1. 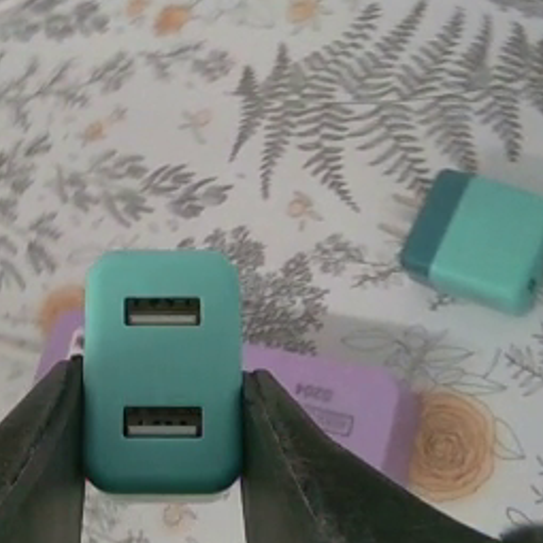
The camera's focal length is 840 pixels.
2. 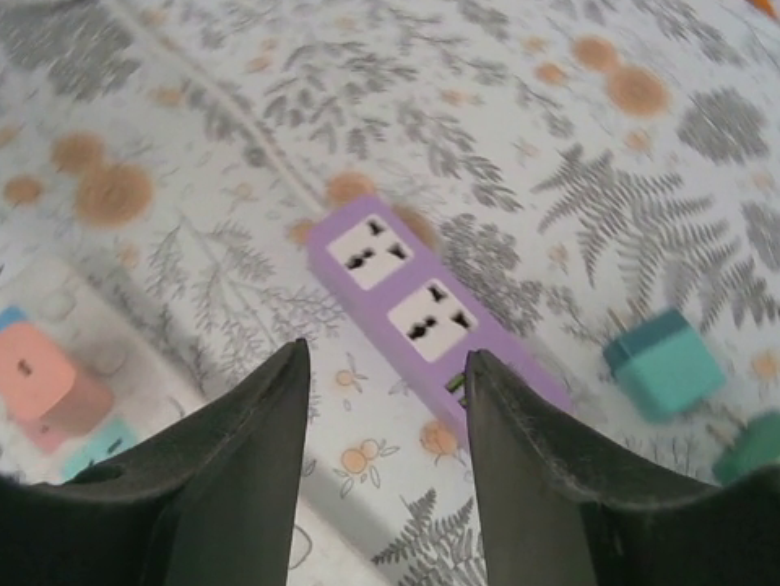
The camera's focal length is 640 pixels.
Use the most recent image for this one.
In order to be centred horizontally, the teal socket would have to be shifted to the left.
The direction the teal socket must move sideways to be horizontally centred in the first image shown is right.
